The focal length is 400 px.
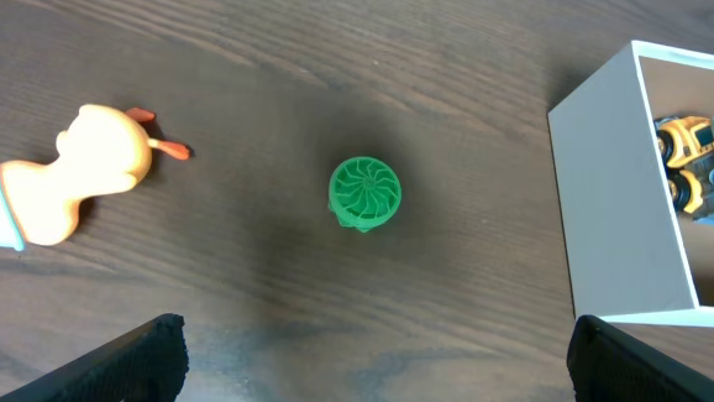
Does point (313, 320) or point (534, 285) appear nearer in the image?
point (313, 320)

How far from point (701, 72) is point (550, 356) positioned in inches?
9.85

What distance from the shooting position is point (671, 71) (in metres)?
0.299

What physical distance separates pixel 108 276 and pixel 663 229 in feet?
1.125

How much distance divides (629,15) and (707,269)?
0.285m

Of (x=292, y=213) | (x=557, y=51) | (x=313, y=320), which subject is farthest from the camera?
(x=557, y=51)

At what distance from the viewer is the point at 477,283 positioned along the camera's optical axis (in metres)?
0.302

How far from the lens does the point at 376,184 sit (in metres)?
0.284

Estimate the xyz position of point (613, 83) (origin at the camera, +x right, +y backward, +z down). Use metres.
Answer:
(0.185, -0.279, -0.085)

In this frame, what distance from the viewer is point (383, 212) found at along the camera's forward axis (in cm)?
28.0

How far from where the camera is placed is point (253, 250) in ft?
0.926

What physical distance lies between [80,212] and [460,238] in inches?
10.53

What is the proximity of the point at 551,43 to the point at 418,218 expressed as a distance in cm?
24.6

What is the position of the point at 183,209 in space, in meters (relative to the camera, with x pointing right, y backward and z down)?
(-0.120, -0.283, 0.006)

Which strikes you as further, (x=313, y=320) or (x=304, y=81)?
(x=304, y=81)

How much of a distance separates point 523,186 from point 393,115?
0.126 m

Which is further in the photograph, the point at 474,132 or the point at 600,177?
the point at 474,132

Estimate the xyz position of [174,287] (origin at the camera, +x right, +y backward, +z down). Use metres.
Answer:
(-0.119, -0.266, 0.056)

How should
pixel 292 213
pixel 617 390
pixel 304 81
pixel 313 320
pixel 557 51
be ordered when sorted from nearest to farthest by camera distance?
pixel 617 390, pixel 313 320, pixel 292 213, pixel 304 81, pixel 557 51

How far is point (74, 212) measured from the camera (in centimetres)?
25.1

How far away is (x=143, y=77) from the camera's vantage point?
31.0 centimetres

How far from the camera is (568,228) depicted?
0.321m

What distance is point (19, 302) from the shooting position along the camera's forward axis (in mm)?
249
